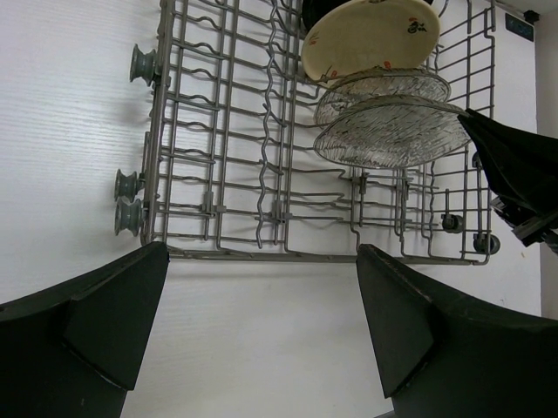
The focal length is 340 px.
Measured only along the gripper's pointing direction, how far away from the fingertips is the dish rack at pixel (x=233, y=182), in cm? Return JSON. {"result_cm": 19.0}
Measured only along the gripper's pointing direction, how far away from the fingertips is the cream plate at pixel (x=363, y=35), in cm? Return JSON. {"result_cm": 31.4}
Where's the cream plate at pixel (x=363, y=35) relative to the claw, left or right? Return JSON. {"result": "right"}
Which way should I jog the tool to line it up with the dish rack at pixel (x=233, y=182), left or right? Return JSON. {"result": "left"}
